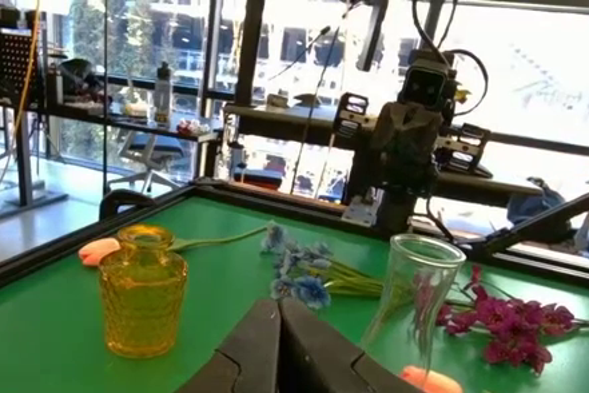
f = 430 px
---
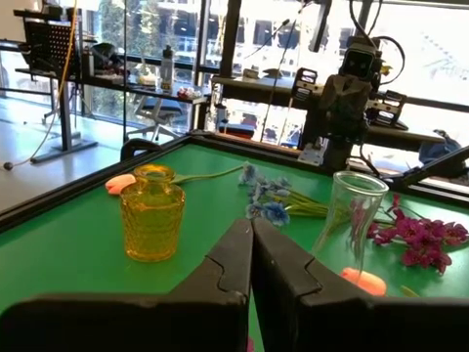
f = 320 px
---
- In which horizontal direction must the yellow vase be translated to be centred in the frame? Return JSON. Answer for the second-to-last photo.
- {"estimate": "right"}
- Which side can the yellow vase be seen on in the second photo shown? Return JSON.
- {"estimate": "left"}
